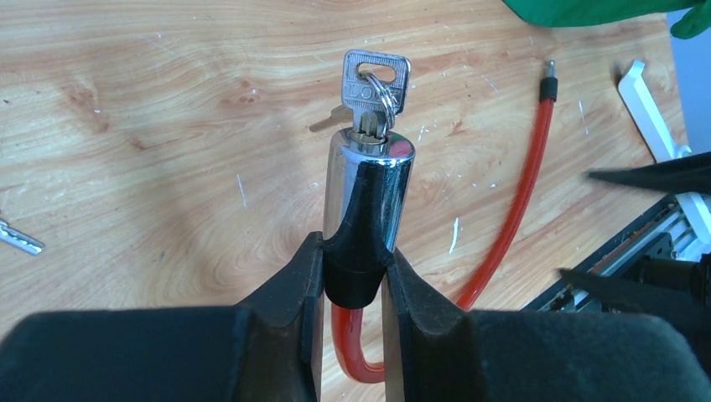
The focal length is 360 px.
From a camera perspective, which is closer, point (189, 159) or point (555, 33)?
point (189, 159)

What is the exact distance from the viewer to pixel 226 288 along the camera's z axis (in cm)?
23.9

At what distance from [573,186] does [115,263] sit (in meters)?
0.465

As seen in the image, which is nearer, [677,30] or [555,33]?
[677,30]

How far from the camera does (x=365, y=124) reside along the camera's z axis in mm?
100

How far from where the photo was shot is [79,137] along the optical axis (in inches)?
7.91

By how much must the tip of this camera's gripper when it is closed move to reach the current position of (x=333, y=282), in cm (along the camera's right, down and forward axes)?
(-0.9, 0.8, -2.7)

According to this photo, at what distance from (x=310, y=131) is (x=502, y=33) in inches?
9.80

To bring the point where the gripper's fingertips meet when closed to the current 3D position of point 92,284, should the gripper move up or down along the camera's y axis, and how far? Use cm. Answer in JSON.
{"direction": "down", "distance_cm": 2.7}

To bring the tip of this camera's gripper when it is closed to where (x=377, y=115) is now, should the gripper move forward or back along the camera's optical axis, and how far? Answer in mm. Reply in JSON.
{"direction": "back", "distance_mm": 52}

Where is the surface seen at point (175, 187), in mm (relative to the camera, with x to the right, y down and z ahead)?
(-116, -11, 225)

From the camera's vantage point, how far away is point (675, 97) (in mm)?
583

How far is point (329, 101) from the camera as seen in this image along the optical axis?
10.95 inches

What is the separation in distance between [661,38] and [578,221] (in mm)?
370

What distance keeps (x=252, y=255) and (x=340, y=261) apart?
0.149 metres

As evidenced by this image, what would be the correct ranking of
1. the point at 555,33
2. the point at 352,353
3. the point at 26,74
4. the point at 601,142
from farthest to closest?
1. the point at 601,142
2. the point at 555,33
3. the point at 26,74
4. the point at 352,353

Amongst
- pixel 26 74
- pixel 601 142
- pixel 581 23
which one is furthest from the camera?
pixel 601 142

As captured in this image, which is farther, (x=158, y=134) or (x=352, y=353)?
(x=158, y=134)

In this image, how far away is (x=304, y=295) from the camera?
3.53 inches

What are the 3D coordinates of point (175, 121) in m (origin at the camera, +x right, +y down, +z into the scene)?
(-0.117, -0.052, 0.225)

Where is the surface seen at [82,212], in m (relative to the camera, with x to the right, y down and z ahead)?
(-0.157, 0.004, 0.201)

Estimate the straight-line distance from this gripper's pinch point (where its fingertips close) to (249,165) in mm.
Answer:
132

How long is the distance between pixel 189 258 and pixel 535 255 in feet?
1.135

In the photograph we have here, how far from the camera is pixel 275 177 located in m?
0.256

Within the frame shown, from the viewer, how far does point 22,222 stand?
18.9 cm

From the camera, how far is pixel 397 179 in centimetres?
10.1

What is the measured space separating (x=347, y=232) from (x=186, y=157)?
6.48 inches
